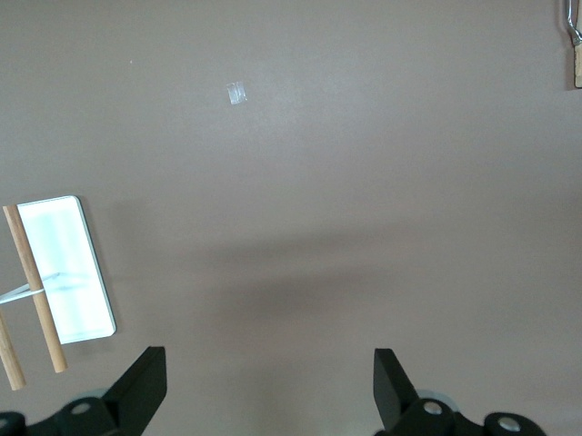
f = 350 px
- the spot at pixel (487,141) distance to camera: 21.4 inches
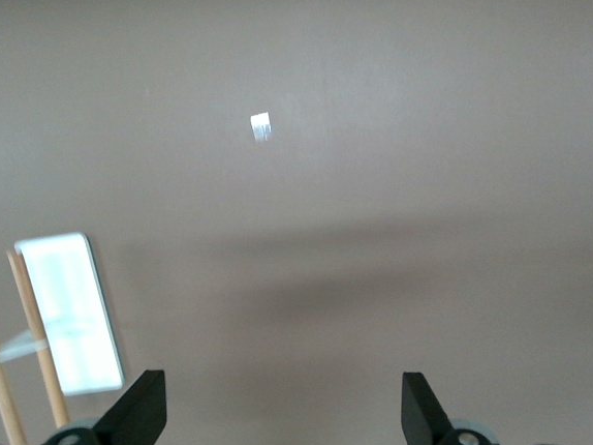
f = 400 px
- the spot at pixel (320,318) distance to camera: 23.0 inches
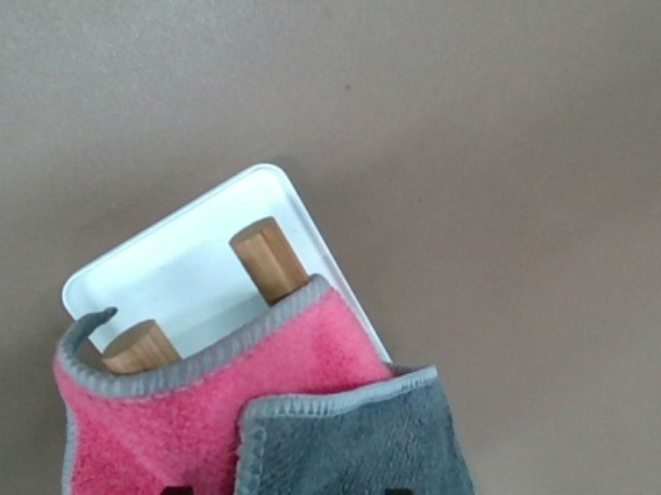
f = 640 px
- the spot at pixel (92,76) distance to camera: 9.8 inches
